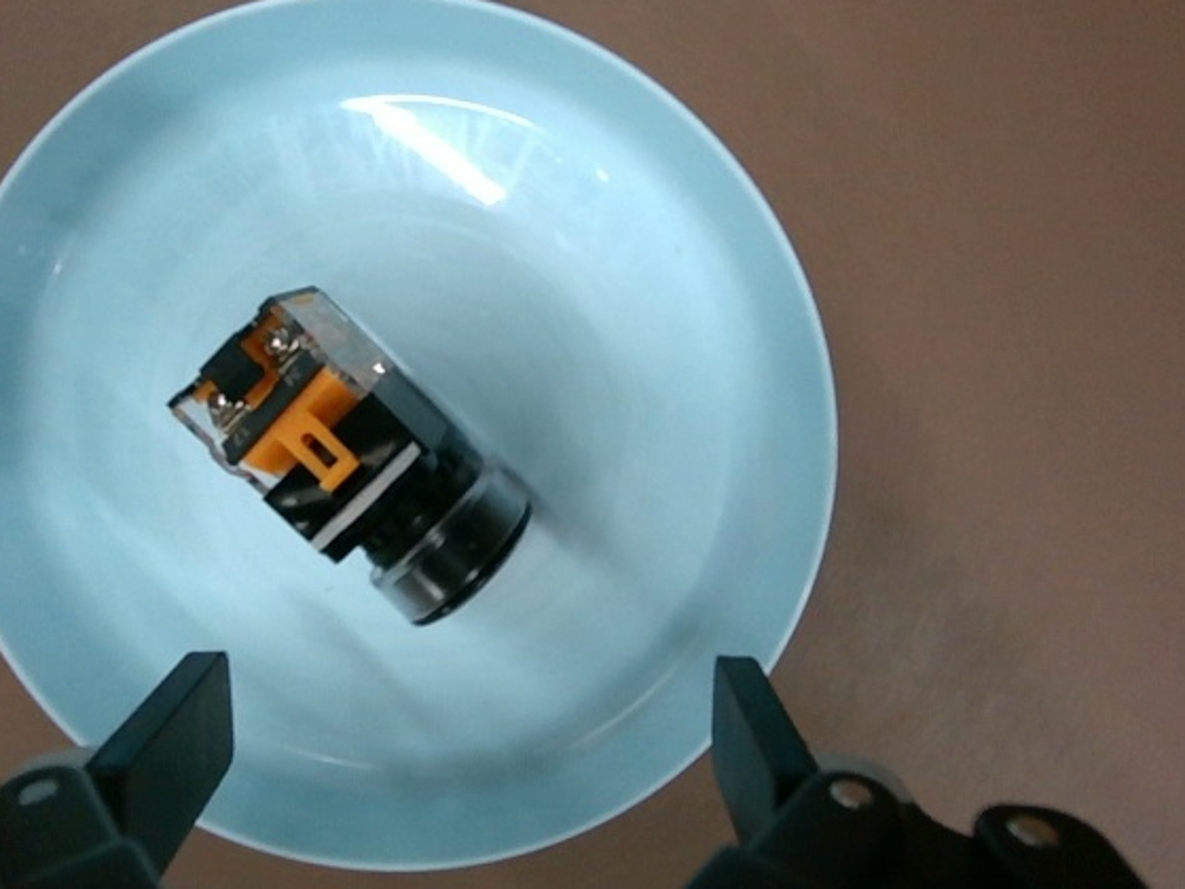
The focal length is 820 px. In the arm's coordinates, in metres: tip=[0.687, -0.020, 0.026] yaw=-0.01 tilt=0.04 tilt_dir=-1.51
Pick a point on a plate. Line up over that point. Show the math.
Plate: pixel (547, 238)
Spot straight below the gripper: (478, 644)
Gap right in the picture ≈ 0.017 m
Gap up in the picture ≈ 0.092 m
Picture right, in the arm's axes = (cos(yaw), sin(yaw)) = (cos(-0.01), sin(-0.01)) = (1.000, -0.010)
Picture up, in the arm's axes = (-sin(yaw), cos(yaw)) = (0.010, 1.000)
Move = gap right × picture right + gap up × picture up = 0.017 × (1.000, -0.010) + 0.092 × (0.010, 1.000) = (0.018, 0.092) m
Goal = tip + move = (0.687, -0.020) + (0.018, 0.092) = (0.705, 0.072) m
Length of the move = √(0.018² + 0.092²) = 0.094 m
Lined up before moving (within 0.02 m)? 0.094 ≥ 0.02, so no
